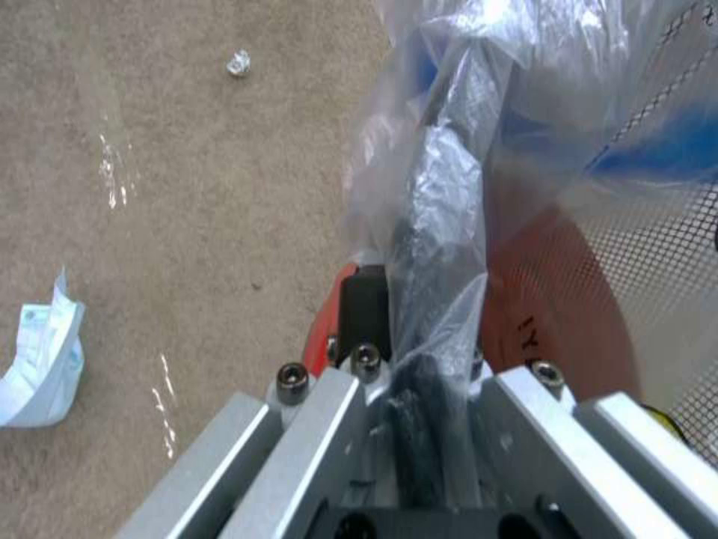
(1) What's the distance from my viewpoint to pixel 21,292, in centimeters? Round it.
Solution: 39 centimeters.
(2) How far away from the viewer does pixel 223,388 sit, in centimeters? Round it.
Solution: 42 centimeters.
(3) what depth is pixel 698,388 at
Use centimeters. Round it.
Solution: 18 centimeters.
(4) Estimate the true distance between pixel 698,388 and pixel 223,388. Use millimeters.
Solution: 411 millimeters.
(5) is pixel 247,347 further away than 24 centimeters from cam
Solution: Yep.
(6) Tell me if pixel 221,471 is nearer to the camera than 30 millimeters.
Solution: Nope.
